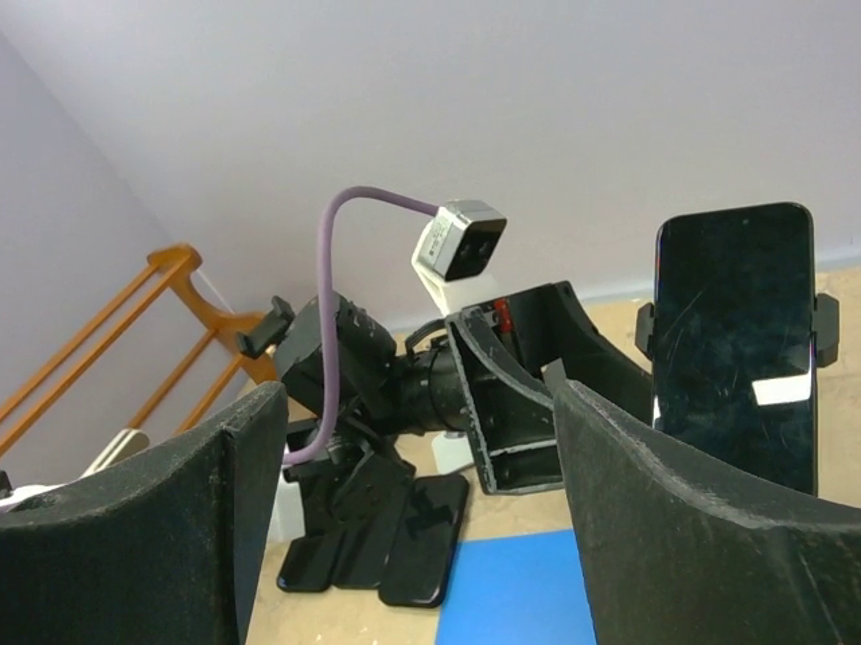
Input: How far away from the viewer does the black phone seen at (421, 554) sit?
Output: 24.1 in or so.
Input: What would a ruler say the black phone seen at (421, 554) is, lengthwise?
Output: My estimate is 5.8 in.
